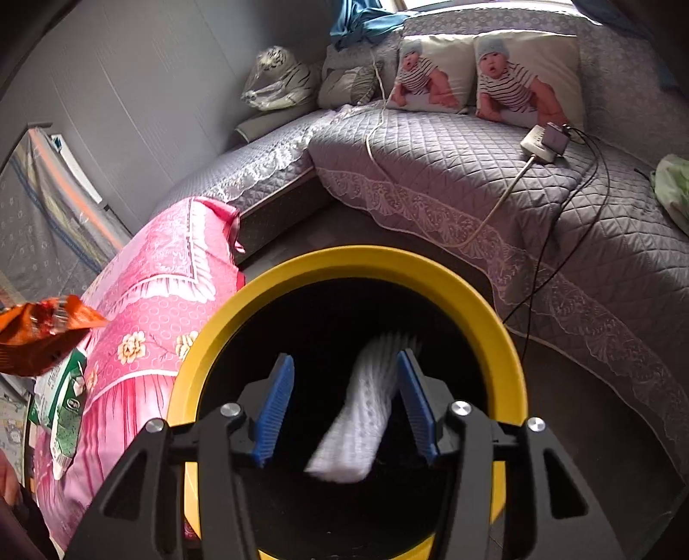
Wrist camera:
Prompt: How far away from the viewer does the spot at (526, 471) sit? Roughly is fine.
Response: Roughly 2 inches.

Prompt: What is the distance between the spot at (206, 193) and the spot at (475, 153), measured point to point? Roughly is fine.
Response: Roughly 39 inches.

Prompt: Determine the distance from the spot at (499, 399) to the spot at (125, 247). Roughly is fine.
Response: Roughly 33 inches.

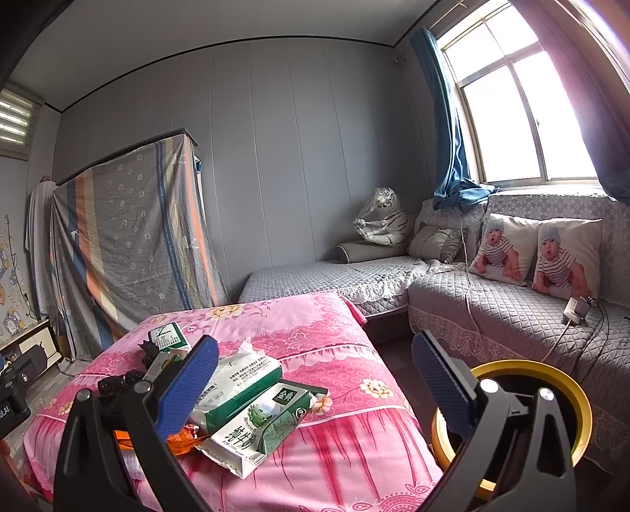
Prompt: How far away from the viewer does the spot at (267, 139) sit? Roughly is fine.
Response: Roughly 76 inches.

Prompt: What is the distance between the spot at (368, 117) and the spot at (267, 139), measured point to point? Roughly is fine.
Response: Roughly 41 inches.

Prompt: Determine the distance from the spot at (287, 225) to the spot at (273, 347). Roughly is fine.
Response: Roughly 67 inches.

